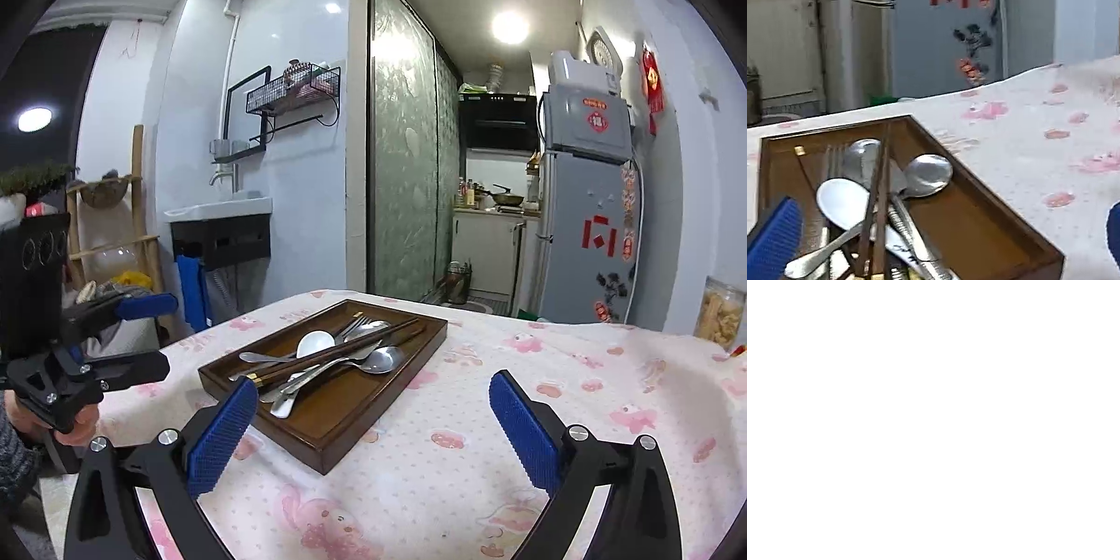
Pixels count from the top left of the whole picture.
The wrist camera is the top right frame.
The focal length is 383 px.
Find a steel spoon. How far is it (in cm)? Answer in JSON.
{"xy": [929, 176], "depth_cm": 31.7}
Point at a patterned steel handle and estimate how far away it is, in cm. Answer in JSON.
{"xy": [918, 250], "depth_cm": 22.5}
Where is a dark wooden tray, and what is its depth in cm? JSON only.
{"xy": [999, 241], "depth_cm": 25.3}
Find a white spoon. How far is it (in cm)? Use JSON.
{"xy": [844, 200], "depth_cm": 26.8}
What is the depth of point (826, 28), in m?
1.717
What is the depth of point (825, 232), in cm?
24.6
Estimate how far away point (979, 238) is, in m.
0.258
